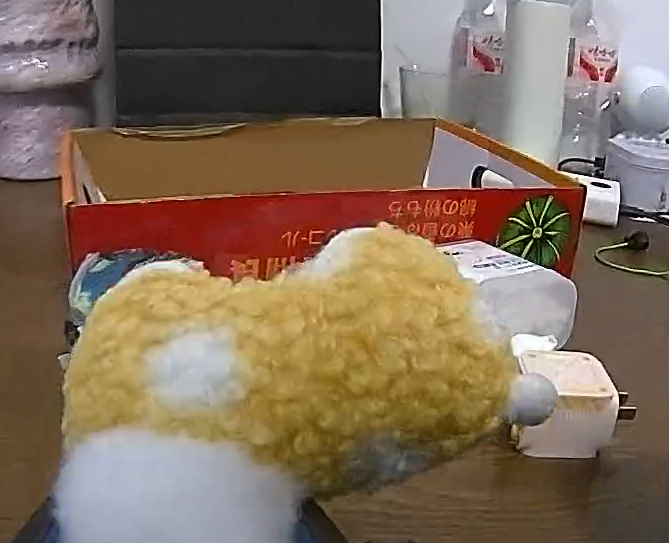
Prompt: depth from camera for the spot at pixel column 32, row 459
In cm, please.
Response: 29.0 cm

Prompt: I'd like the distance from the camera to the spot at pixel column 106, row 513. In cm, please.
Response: 11.5 cm

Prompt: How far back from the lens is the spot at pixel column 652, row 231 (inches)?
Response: 24.5 in

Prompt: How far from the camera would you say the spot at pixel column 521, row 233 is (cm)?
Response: 42.9 cm

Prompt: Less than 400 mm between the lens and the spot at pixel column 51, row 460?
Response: yes

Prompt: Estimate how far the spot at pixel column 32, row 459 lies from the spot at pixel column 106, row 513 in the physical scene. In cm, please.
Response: 20.1 cm

